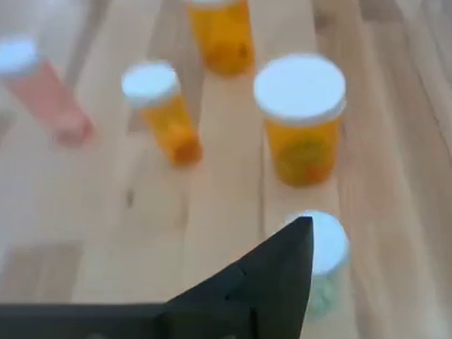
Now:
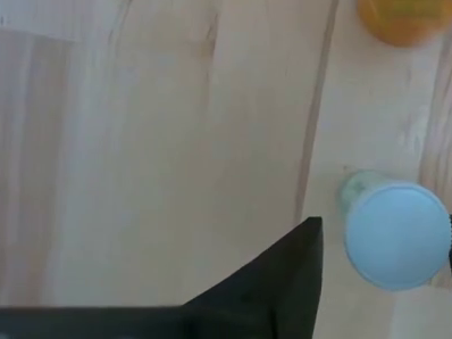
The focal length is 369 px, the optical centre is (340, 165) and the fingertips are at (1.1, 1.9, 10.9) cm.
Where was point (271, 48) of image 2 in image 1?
[225, 212]
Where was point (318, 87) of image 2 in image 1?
[262, 227]
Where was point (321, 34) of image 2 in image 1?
[258, 195]
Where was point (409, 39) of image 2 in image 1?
[311, 173]
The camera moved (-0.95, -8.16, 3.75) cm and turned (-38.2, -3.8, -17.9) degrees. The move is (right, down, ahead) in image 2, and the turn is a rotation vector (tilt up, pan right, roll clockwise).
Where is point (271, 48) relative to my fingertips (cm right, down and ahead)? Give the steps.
In image 1: (225, 212)
Lens distortion: small
With the camera's turn undone = (225, 212) rotated by (38.2, 3.8, 17.9) degrees = (266, -94)
Parallax in y = -94 - 48 = -142 px
Pixels from centre = -94 - 165 = -259 px
Depth = (focal length * move down - pixels from centre * move ahead) / parallax = (369 * (-8.16) - (-259) * 3.75) / (-142) = (-3011.04 - (-971.25)) / (-142) = -2039.79 / (-142) = 14.4 cm
Right of the camera = (x - centre x) * depth / focal length = (271 - 340) * 14.4 / 369 = -2.7 cm
Down from the camera = (y - centre y) * depth / focal length = (48 - 165) * 14.4 / 369 = -4.6 cm
Offset = (right, down, depth) - fingertips = (-2.7, -4.6, 14.4) - (1.1, 1.9, 10.9) = (-3.8, -6.5, 3.5) cm
If I closed now, would that point be between the fingertips? no
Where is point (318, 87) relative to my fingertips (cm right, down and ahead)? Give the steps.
In image 1: (262, 227)
Lens distortion: small
With the camera's turn undone = (262, 227) rotated by (38.2, 3.8, 17.9) degrees = (304, -60)
Parallax in y = -60 - 87 = -147 px
Pixels from centre = -60 - 165 = -225 px
Depth = (focal length * move down - pixels from centre * move ahead) / parallax = (369 * (-8.16) - (-225) * 3.75) / (-147) = (-3011.04 - (-843.75)) / (-147) = -2167.29 / (-147) = 14.7 cm
Right of the camera = (x - centre x) * depth / focal length = (318 - 340) * 14.7 / 369 = -0.9 cm
Down from the camera = (y - centre y) * depth / focal length = (87 - 165) * 14.7 / 369 = -3.1 cm
Offset = (right, down, depth) - fingertips = (-0.9, -3.1, 14.7) - (1.1, 1.9, 10.9) = (-2.0, -5.0, 3.8) cm
If I closed now, would that point be between the fingertips? no
